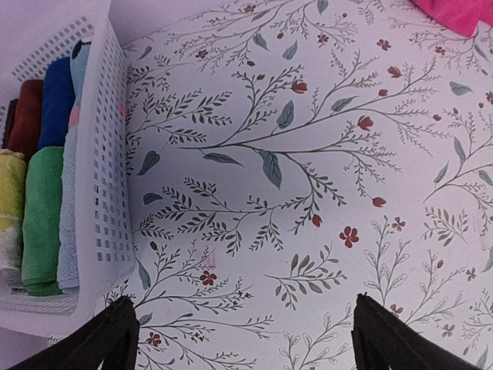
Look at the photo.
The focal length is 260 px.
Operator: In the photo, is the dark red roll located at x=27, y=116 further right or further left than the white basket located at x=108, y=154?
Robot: left
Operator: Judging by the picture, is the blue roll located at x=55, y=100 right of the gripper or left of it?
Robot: left
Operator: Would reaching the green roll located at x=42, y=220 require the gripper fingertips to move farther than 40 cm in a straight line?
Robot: No
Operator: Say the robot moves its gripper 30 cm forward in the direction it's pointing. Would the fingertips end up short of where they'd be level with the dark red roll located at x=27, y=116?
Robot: No
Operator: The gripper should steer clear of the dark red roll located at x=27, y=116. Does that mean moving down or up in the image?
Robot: down
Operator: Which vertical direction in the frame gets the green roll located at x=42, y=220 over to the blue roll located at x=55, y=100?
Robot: up
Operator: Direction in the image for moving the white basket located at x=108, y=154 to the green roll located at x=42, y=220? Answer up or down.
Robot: down
